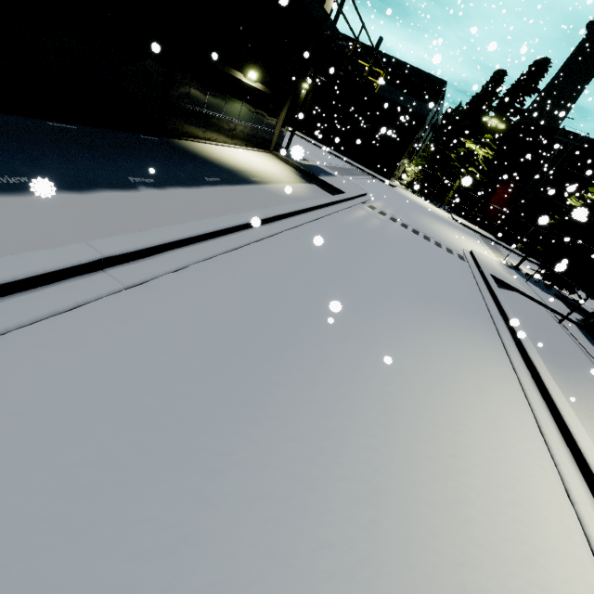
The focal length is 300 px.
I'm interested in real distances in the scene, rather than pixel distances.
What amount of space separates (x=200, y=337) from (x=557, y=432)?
21.0 feet

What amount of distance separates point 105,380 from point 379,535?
2897 millimetres

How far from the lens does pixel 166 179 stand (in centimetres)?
737

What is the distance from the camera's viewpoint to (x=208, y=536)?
7.16 feet

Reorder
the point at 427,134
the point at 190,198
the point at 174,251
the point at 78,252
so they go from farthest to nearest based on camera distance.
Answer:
the point at 427,134
the point at 190,198
the point at 174,251
the point at 78,252

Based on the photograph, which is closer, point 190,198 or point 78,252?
point 78,252

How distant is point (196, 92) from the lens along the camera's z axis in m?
10.6

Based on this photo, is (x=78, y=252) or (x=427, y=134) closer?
(x=78, y=252)

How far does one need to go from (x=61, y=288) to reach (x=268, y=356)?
8.21 feet

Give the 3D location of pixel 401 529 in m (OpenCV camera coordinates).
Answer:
(0.99, 2.21, 2.82)

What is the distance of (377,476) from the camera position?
3180 mm

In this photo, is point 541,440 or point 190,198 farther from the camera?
point 190,198

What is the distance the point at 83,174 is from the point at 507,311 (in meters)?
12.2

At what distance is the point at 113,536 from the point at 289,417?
1.77 meters

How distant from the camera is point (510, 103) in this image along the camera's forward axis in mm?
31906

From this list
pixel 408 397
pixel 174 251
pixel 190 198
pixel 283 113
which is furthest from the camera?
pixel 283 113

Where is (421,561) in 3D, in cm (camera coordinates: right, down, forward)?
(113, 238, 268)

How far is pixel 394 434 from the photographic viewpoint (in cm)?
376

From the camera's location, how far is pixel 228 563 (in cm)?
212

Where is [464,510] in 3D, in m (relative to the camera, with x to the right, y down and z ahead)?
(1.87, 2.37, 3.31)

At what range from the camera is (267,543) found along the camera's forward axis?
7.59 ft

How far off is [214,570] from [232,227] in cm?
539

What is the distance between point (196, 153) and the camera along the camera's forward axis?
33.1ft
